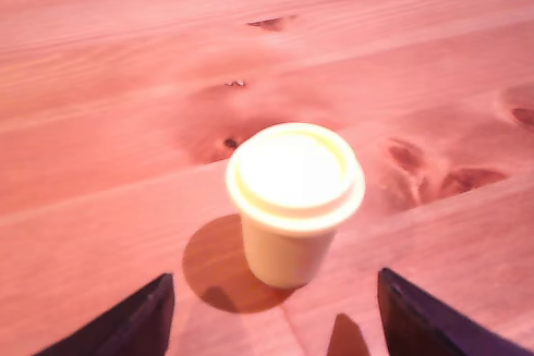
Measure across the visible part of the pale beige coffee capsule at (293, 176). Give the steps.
Real size ≈ 4.4 cm
Opposite edges: (279, 124), (319, 267)
Size in the image = √((319 − 279)² + (267 − 124)²) = 148 px
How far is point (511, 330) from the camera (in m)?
0.144
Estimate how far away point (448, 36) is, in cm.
25.5
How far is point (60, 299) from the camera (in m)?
0.145
